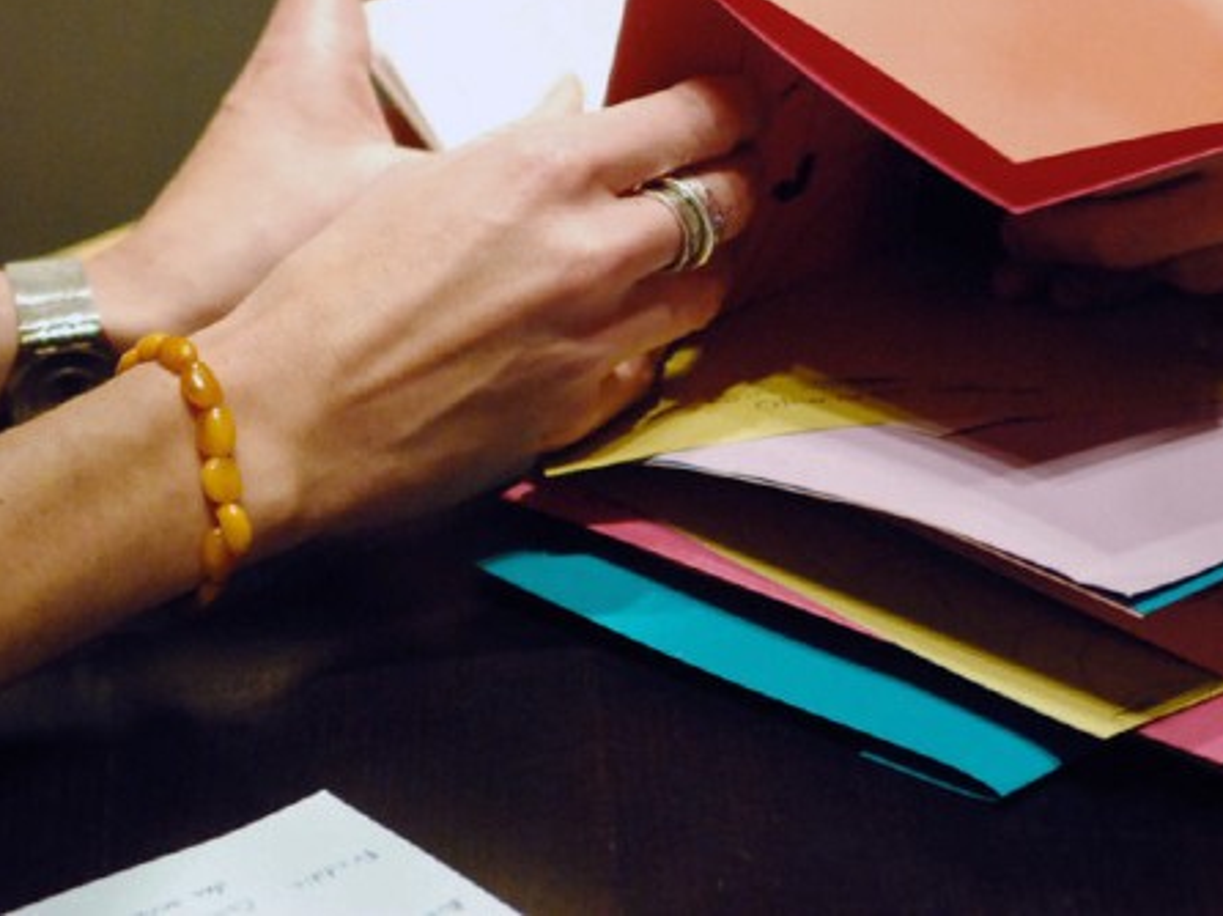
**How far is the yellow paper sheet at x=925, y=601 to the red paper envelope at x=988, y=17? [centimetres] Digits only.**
15.3

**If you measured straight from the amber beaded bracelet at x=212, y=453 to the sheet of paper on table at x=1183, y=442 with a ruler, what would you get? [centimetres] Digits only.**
25.1

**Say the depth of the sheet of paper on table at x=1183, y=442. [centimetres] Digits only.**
80.9

